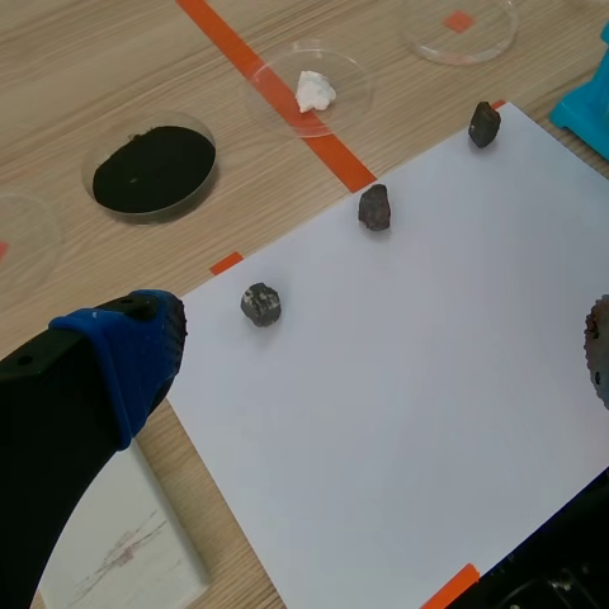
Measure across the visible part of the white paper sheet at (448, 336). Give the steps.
Real size ≈ 17.5 cm
Endpoints: (387, 234), (555, 512)
Size in the image = √((555 − 387)² + (512 − 234)²) = 325 px
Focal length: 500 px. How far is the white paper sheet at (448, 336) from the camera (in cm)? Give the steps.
Distance = focal length × real size ÷ size in the image = 500 × 17.5 ÷ 325 = 26.9 cm
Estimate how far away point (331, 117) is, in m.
0.352
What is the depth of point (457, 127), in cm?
34.4
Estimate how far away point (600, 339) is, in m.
0.104
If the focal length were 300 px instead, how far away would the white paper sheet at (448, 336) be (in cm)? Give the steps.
Distance = focal length × real size ÷ size in the image = 300 × 17.5 ÷ 325 = 16.2 cm
